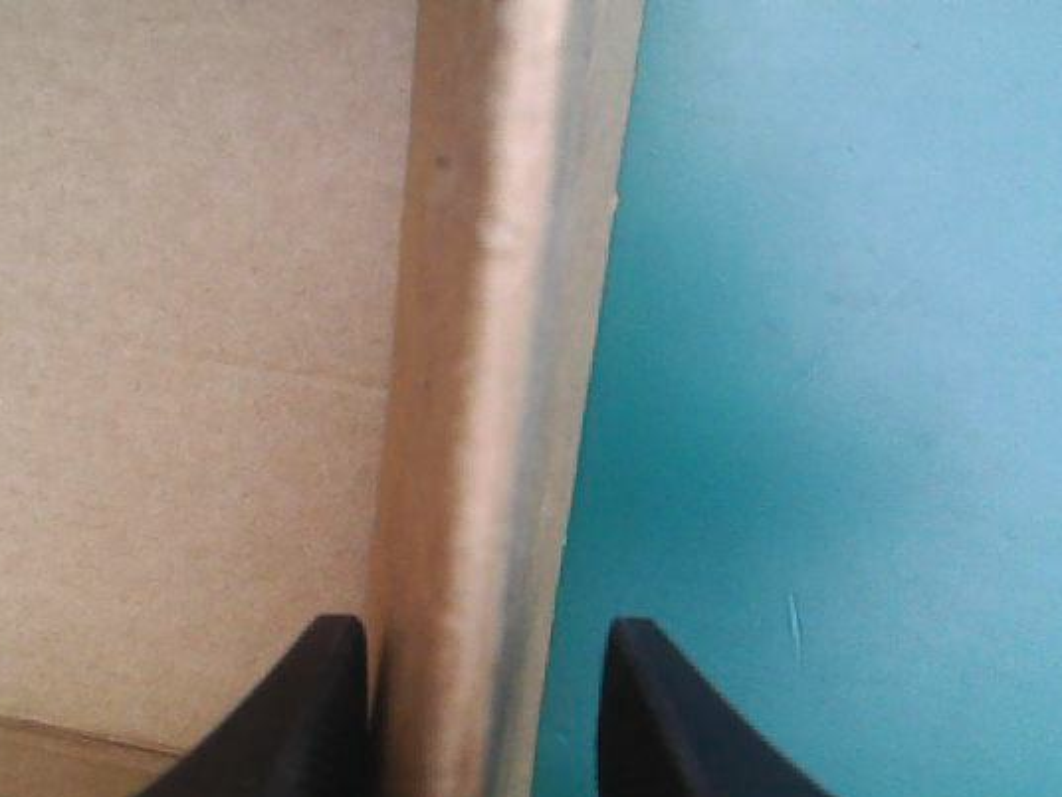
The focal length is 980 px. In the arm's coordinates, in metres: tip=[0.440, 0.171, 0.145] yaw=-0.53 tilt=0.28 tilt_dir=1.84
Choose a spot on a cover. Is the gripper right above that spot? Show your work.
Cover: pixel (870, 397)
Where the gripper would land: (484, 687)
Gap right in the image ~ 0.052 m
Gap up in the image ~ 0.032 m
Image right, in the arm's axes = (cos(yaw), sin(yaw)) = (cos(-0.53), sin(-0.53)) = (0.863, -0.506)
Image up, in the arm's axes = (-sin(yaw), cos(yaw)) = (0.506, 0.863)
Move = gap right * image right + gap up * image up = 0.052 * (0.863, -0.506) + 0.032 * (0.506, 0.863) = (0.061, 0.001) m
Goal = tip + move = (0.440, 0.171) + (0.061, 0.001) = (0.501, 0.172) m
Length of the move = sqrt(0.061**2 + 0.001**2) = 0.061 m
Lined up (within 0.02 m)? 0.061 >= 0.02, so no
